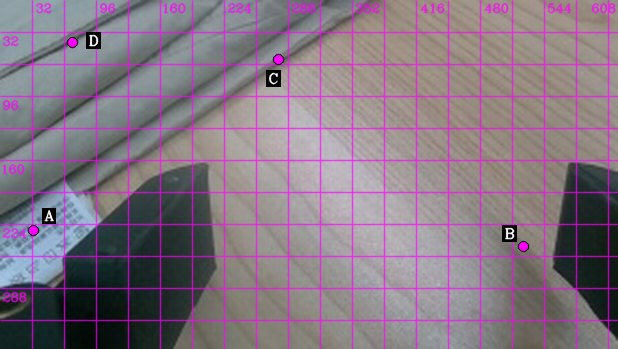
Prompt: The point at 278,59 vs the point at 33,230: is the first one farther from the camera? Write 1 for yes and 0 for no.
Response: 1

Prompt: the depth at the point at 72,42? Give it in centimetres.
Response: 12.6 cm.

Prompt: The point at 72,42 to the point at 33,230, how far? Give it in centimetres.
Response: 4.9 cm.

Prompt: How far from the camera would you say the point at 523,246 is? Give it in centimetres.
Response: 11.3 cm.

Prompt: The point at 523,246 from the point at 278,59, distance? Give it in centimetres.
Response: 8.7 cm.

